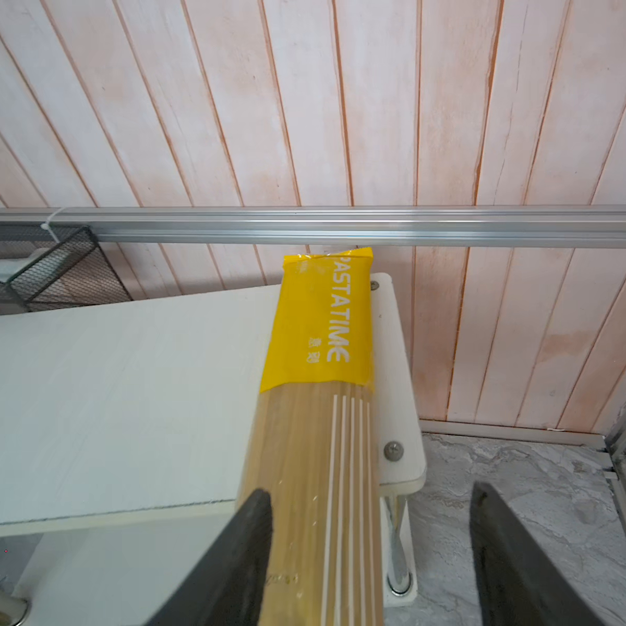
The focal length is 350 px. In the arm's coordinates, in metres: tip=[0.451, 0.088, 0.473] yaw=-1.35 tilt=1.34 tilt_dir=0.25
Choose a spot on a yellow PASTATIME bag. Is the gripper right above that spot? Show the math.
Yellow PASTATIME bag: at (321, 335)
Spot straight below the gripper: (382, 601)
Error right in the image ≈ -0.038 m
Error up in the image ≈ 0.147 m
Image right, in the arm's axes = (cos(yaw), sin(yaw)) = (cos(-1.35), sin(-1.35)) = (0.219, -0.976)
Image up, in the arm's axes = (-sin(yaw), cos(yaw)) = (0.976, 0.219)
Move = error right × image right + error up × image up = -0.038 × (0.219, -0.976) + 0.147 × (0.976, 0.219) = (0.135, 0.069) m
New position = tip + move = (0.451, 0.088) + (0.135, 0.069) = (0.586, 0.157) m
Distance to move = √(0.135² + 0.069²) = 0.152 m
Lined up (within 0.02 m)? 0.152 ≥ 0.02, so no
